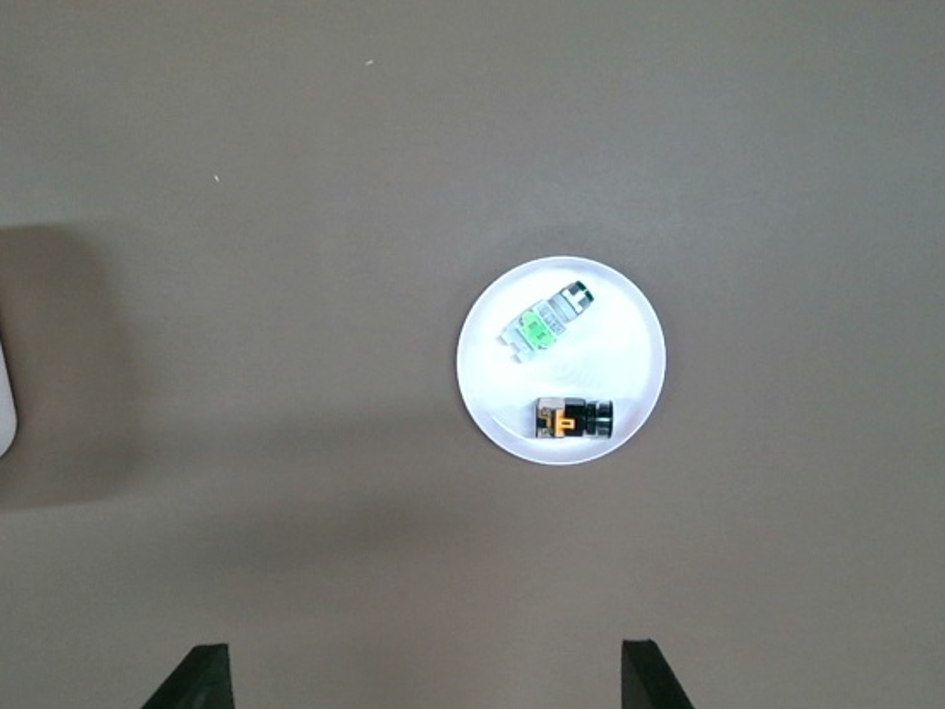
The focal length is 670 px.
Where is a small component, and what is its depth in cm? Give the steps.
Position in the image: (562, 418)
Edges: (536, 417), (612, 417)
Apparent size = 612 - 536 = 76 px
True size ≈ 6.6 cm
Distance from the camera = focal length * true size / apparent size = 670 * 6.6 / 76 = 58.2 cm
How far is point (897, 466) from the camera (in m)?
0.613
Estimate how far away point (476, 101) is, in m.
0.568
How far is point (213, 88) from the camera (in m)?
0.569
